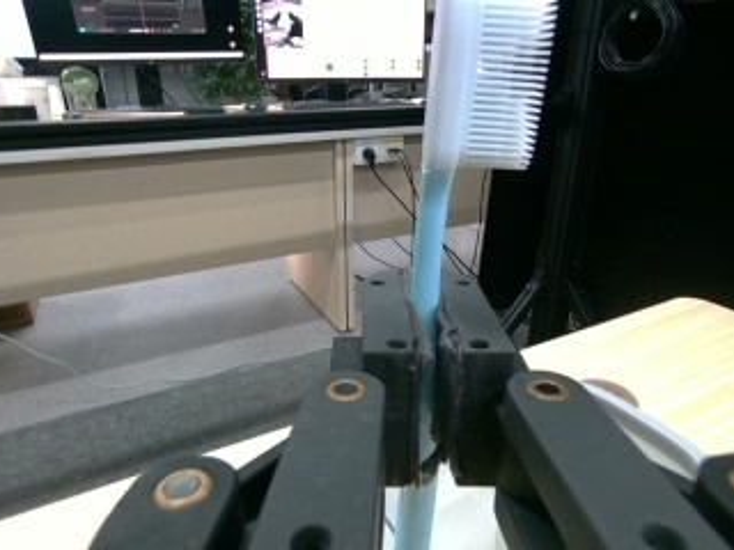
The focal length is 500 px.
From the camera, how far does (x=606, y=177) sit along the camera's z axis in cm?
127.4

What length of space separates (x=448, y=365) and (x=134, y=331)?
76.89 inches

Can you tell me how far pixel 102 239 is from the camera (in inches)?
52.20

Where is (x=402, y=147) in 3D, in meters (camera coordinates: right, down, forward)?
(0.113, -0.403, 1.576)

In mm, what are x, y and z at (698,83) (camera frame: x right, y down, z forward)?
(707, -409, 1040)

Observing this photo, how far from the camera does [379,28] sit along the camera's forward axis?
5.728 feet

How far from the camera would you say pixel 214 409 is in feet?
4.67

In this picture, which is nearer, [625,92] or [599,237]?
[625,92]

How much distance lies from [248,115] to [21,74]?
3.699 feet

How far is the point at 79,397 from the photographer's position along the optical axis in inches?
57.75

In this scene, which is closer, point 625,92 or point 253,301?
point 625,92

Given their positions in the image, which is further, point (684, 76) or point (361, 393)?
point (684, 76)

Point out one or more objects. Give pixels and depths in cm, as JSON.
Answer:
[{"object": "toothbrush", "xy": [430, 276], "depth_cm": 9.3}]

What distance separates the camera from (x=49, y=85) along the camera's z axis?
1.39 m

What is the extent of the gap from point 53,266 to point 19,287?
95 mm

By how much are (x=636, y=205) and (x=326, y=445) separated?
53.37 inches

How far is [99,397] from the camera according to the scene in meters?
1.47

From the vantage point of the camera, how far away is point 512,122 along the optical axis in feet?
0.29
